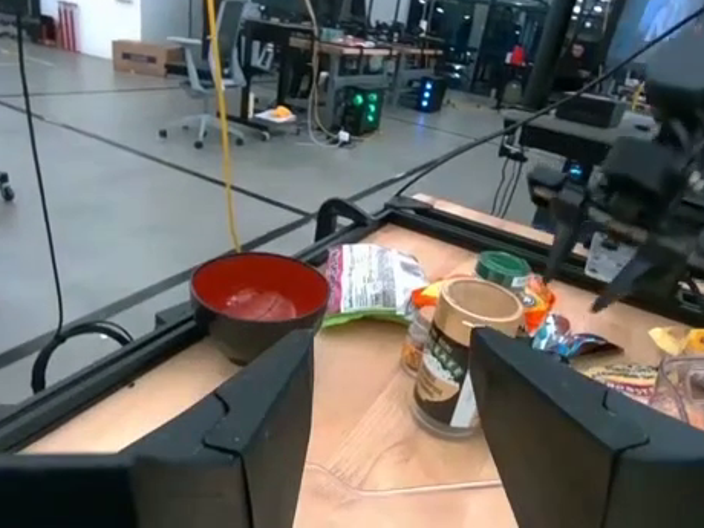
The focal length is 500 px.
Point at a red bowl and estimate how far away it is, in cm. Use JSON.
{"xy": [257, 290], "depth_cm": 43.7}
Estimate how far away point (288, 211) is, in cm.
294.8
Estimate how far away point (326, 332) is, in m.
0.467
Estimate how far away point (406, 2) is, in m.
4.998
